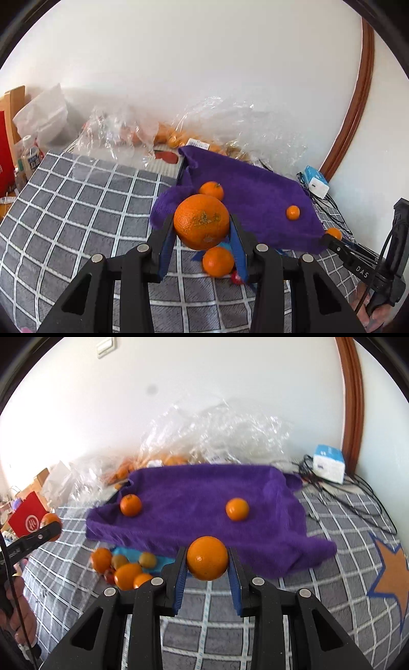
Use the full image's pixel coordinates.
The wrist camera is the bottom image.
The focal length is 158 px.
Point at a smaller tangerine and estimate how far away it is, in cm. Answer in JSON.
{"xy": [207, 558], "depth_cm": 9.9}
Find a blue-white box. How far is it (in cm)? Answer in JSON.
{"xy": [328, 462], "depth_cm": 28.2}
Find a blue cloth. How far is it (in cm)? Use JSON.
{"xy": [129, 553], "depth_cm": 21.4}
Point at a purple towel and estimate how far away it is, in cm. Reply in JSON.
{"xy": [205, 493], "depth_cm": 30.3}
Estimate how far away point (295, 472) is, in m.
0.346
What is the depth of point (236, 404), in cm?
36.6
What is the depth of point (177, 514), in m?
0.264
